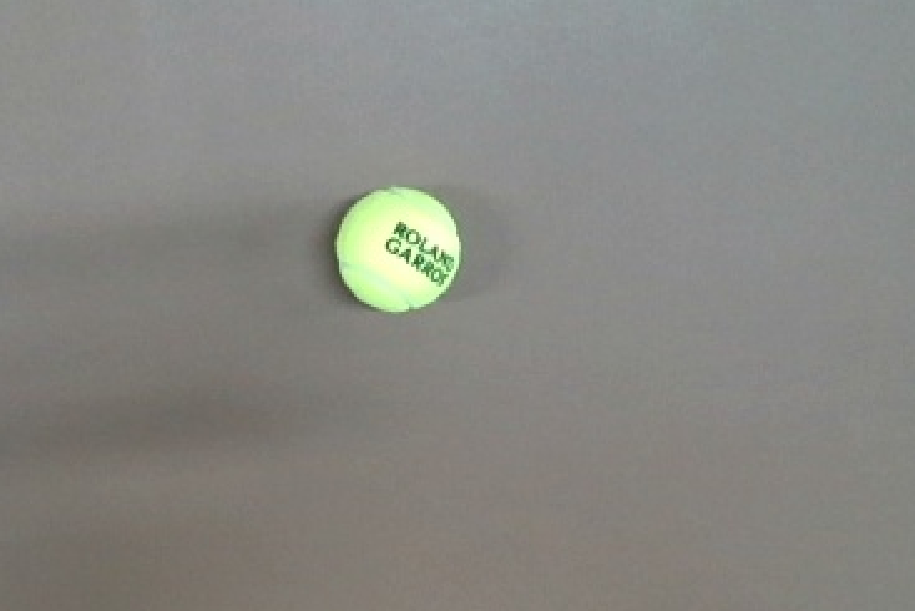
the yellow-green tennis ball at 397,248 span across (cm) = 6.7
